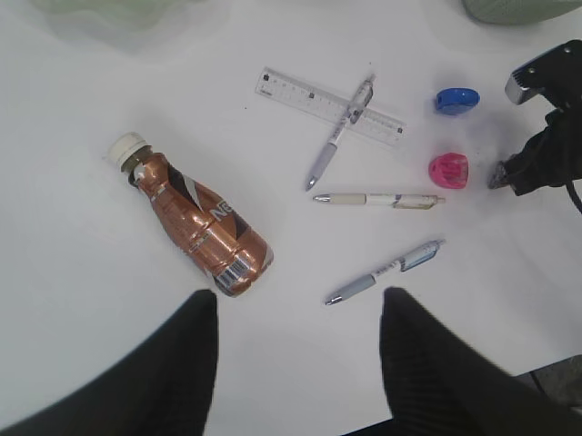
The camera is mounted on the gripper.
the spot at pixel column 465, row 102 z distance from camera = 47.1 centimetres
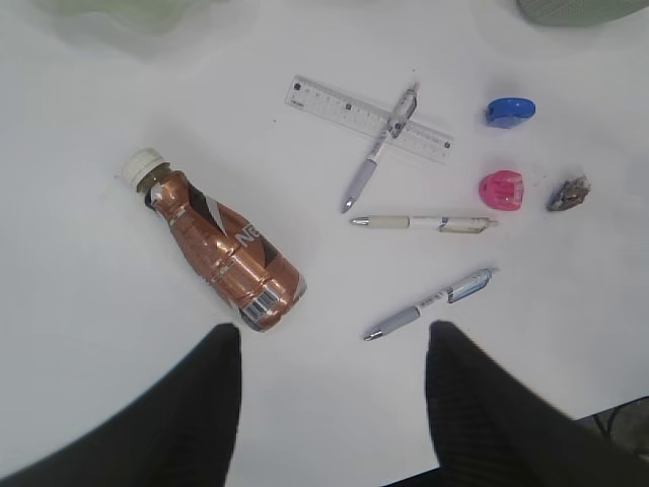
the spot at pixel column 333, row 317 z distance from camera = 43.8 centimetres
